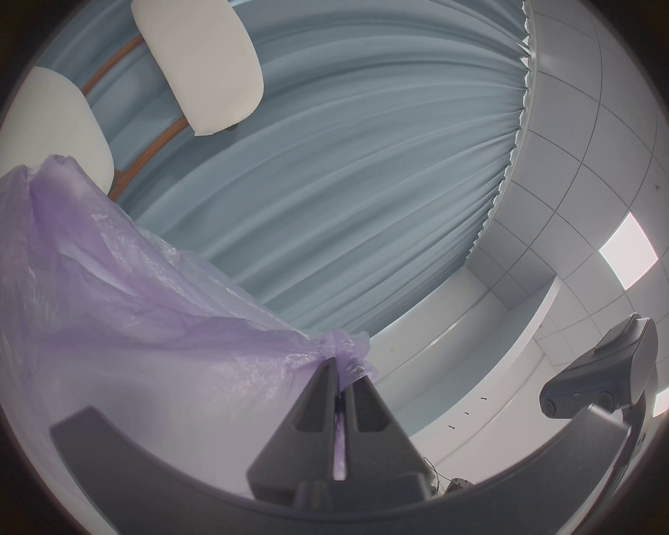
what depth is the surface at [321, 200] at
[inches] 26.1 in
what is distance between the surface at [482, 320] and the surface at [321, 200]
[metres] 2.859 m
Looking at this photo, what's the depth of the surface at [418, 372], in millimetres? 2132 mm
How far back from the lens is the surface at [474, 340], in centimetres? 205.9 cm
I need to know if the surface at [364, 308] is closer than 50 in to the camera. No
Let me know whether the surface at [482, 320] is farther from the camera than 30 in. Yes
